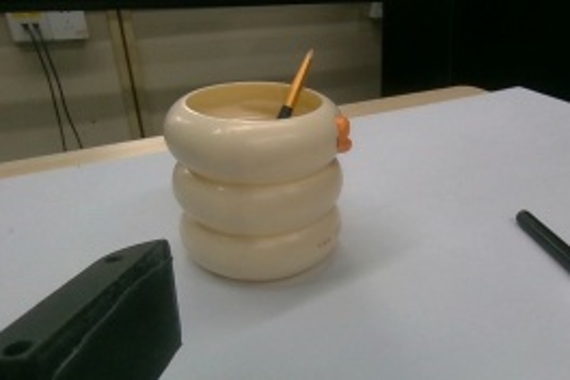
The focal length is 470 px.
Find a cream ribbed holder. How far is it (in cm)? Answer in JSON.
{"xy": [258, 171], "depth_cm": 24.0}
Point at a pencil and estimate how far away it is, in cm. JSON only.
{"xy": [294, 91], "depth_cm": 29.3}
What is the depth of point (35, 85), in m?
1.237
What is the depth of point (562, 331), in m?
0.261
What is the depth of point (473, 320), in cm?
26.5
